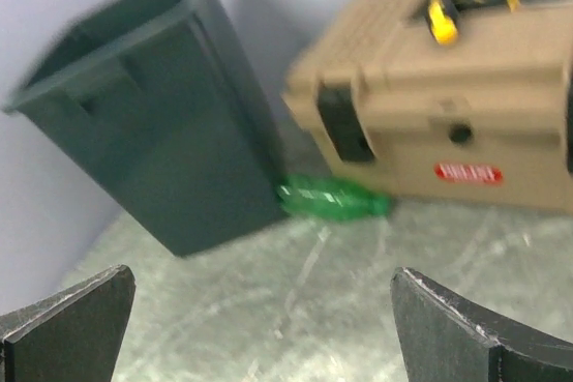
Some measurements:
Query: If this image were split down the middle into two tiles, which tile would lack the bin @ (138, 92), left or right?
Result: Right
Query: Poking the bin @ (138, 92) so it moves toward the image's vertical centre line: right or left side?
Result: Left
